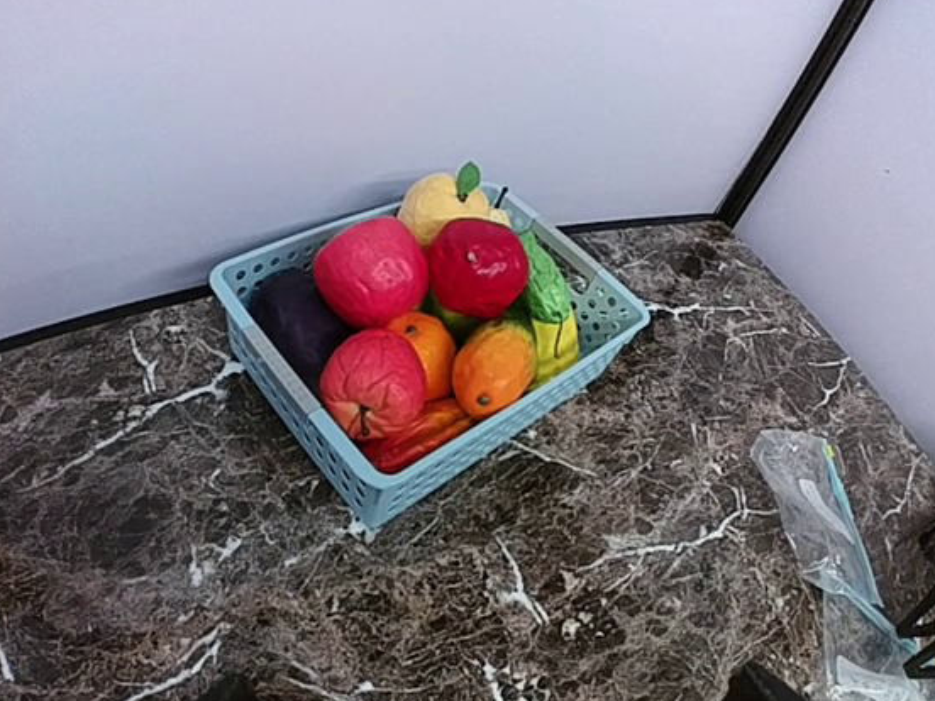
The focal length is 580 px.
Query: teleop here, will the food at (373, 266) fit between the pads at 3.3 centimeters open? Return a boolean.
Result: False
Query: Length of the straight line joining the food at (373, 266) and the marble at (536, 639)?
Result: 26.5 centimeters
Query: depth of the food at (373, 266)
Result: 35.6 centimeters
